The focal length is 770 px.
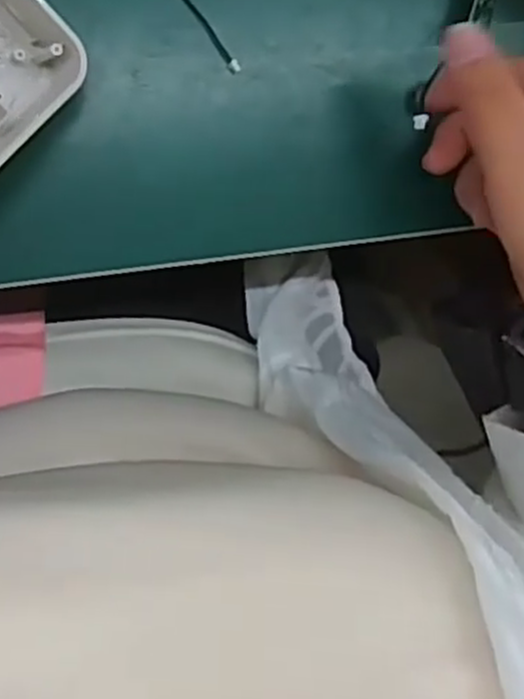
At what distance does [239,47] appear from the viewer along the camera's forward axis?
12.93 inches

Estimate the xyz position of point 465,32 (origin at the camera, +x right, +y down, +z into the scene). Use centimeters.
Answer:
(7.8, -12.1, 28.6)

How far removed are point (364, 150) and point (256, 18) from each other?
0.078 m

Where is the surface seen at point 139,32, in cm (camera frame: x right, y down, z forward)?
(-5.4, -13.9, 31.8)

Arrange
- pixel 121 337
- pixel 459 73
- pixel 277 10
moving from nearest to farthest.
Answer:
pixel 459 73, pixel 277 10, pixel 121 337

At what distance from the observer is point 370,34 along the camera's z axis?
13.49 inches

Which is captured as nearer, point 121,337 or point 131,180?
point 131,180

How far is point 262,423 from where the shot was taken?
373 mm

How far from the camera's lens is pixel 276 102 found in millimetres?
338

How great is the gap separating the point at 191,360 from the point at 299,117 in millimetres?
158

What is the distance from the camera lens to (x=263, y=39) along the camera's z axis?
13.07 inches

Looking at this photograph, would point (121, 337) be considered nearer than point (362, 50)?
No

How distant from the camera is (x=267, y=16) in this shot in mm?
331

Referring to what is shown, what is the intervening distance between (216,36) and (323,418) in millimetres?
180

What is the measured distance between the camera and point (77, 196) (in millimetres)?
326

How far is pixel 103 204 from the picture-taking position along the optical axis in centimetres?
33.2

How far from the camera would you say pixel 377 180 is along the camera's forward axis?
35.1 centimetres

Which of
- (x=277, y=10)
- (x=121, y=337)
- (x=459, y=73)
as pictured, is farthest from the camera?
(x=121, y=337)

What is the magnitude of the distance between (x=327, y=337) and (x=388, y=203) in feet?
0.539

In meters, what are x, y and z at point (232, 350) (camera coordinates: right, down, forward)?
(-0.018, -0.001, 0.447)

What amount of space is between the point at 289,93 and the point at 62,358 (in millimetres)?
184

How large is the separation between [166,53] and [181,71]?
0.034 feet
